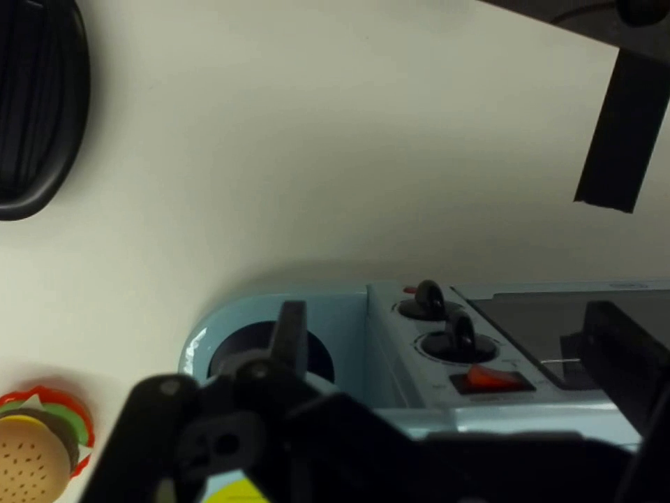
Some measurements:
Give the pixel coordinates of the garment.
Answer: I'd need a view that shows the garment, and this one doesn't.
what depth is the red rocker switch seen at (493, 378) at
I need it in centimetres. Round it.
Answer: around 21 cm
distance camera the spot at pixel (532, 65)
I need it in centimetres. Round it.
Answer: around 36 cm
